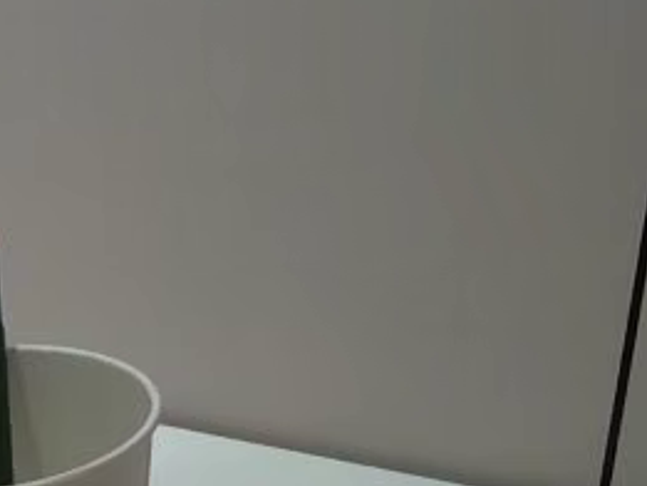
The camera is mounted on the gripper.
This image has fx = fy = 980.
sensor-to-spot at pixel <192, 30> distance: 43 cm
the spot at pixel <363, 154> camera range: 42 cm
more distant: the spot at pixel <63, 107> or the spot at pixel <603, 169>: the spot at pixel <63, 107>
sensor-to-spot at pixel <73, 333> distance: 50 cm
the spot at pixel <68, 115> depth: 46 cm
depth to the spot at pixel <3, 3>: 46 cm
